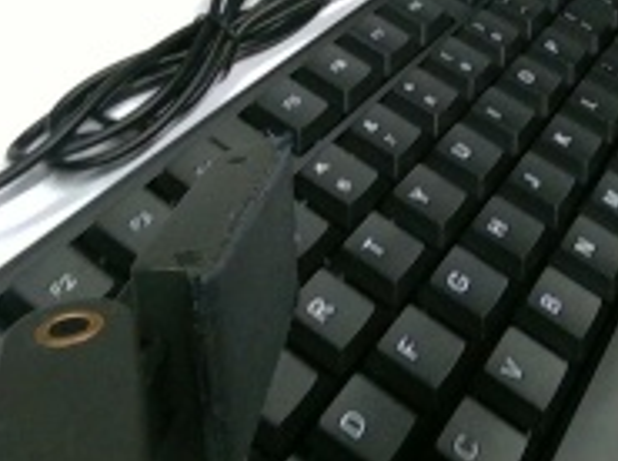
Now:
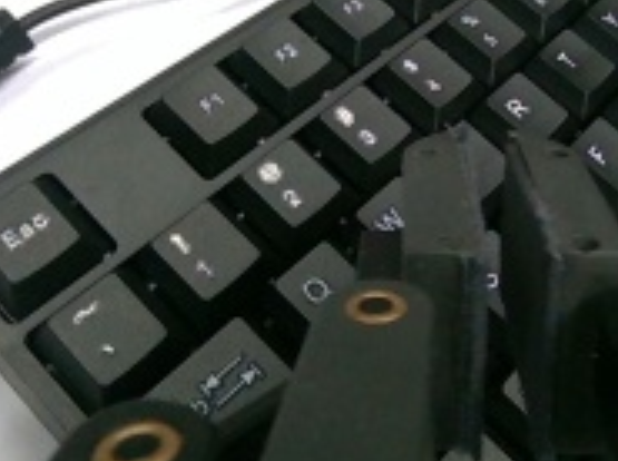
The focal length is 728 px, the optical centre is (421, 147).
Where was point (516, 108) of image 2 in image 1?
[318, 309]
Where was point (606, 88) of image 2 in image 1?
[415, 271]
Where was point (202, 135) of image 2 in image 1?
out of view
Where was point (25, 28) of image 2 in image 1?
out of view
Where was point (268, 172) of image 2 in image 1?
hidden
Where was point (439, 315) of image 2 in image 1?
on the gripper
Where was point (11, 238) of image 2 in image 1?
out of view
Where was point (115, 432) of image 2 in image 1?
on the gripper
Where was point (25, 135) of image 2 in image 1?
out of view
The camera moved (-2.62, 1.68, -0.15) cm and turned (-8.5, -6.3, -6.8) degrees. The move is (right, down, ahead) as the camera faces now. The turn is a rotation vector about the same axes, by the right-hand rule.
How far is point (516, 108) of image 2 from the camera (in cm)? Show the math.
In image 1: (318, 309)
Lens distortion: small
Corrected for the turn = (318, 309) rotated by (8.5, 6.3, 6.8) degrees = (388, 189)
Disparity in x = 388 - 516 = -128 px
Pixels from centre = 388 - 421 = -33 px
Depth = (focal length * move right - pixels from centre * move ahead) / disparity = (728 * (-2.62) - (-33) * (-0.15)) / (-128) = (-1907.36 - 4.95) / (-128) = -1912.31 / (-128) = 14.9 cm
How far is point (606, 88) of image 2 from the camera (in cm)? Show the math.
In image 1: (415, 271)
Lens distortion: small
Corrected for the turn = (415, 271) rotated by (8.5, 6.3, 6.8) degrees = (487, 165)
Disparity in x = 487 - 606 = -119 px
Pixels from centre = 487 - 421 = 66 px
Depth = (focal length * move right - pixels from centre * move ahead) / disparity = (728 * (-2.62) - 66 * (-0.15)) / (-119) = (-1907.36 - (-9.9)) / (-119) = -1897.46 / (-119) = 15.9 cm
